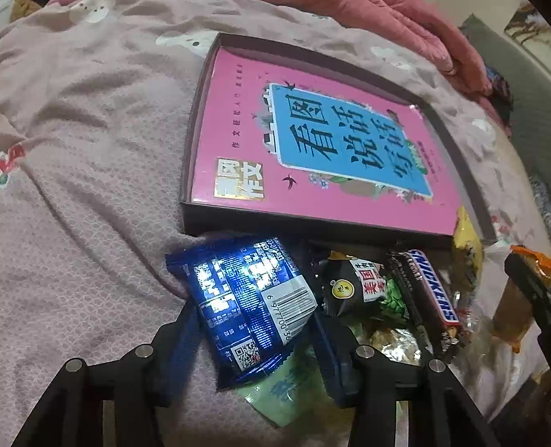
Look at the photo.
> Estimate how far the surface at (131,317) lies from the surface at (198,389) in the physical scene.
~46 millimeters
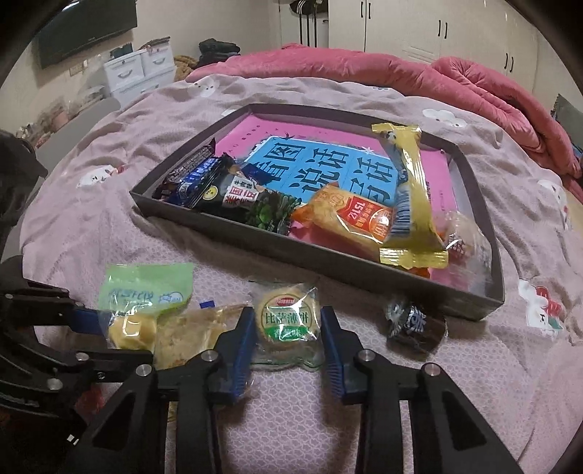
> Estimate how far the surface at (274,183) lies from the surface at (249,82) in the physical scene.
~365 millimeters
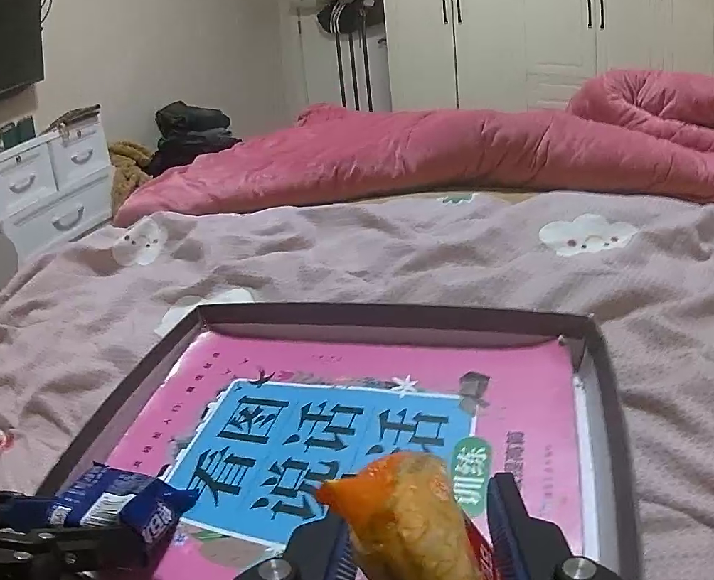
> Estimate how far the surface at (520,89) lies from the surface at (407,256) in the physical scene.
~2309 millimeters
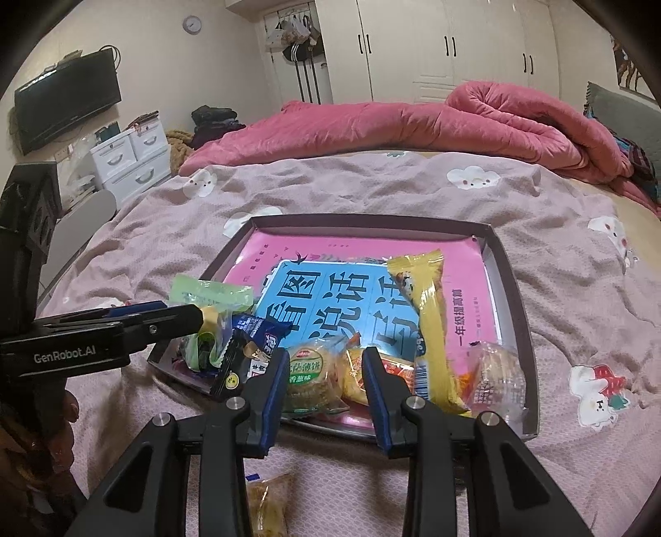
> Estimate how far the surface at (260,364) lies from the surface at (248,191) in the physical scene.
~355 millimeters
